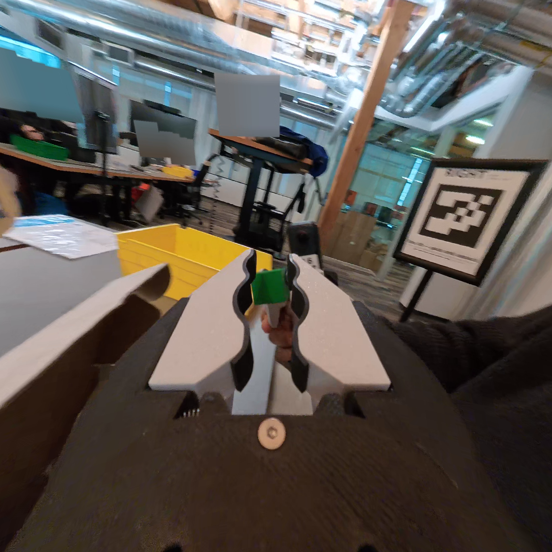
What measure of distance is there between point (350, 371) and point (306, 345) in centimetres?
1.5

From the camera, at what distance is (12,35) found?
4.638 meters

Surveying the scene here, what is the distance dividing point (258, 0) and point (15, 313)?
450.9cm

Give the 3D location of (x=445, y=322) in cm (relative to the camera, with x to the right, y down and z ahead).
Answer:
(221.8, 60.4, 303.1)

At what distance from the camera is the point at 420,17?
92.14 inches

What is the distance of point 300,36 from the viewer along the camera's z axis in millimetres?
3568

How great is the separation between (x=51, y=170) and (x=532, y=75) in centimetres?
441.5

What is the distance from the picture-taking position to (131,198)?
10.419 ft

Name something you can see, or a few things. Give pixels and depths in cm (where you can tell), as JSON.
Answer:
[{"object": "yellow bin", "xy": [185, 257]}, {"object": "green cube", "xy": [270, 285], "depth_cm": 17.7}, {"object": "framed marker sign", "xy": [466, 221], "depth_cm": 63.3}, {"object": "paper sheet", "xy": [59, 236], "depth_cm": 59.9}, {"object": "dark sleeve", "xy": [477, 343], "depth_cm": 35.4}]

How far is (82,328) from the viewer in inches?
4.52

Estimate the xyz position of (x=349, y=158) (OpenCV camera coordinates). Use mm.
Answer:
(836, -1339, 2647)

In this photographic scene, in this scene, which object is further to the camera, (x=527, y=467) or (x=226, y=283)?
(x=527, y=467)

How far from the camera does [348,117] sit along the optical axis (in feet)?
13.960

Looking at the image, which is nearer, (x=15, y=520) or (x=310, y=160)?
(x=15, y=520)

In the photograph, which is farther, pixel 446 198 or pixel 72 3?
pixel 72 3

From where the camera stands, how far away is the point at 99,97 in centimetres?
108.6

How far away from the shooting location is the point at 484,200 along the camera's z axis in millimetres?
603

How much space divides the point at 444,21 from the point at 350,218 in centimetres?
272.6
